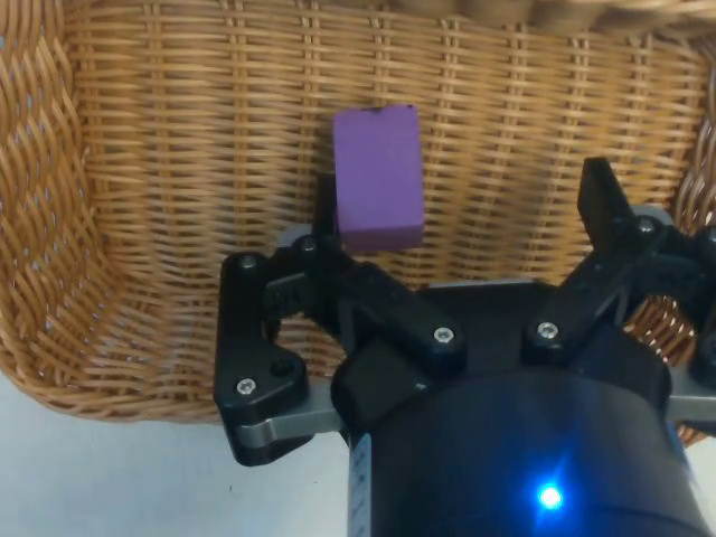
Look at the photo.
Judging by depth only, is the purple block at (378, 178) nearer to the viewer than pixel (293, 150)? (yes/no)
yes
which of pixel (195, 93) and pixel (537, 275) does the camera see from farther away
pixel (537, 275)
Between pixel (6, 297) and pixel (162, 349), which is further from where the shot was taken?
pixel (162, 349)
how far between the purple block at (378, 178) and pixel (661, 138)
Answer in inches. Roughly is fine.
5
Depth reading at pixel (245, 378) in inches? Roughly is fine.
6
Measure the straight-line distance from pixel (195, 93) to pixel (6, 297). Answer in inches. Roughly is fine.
4
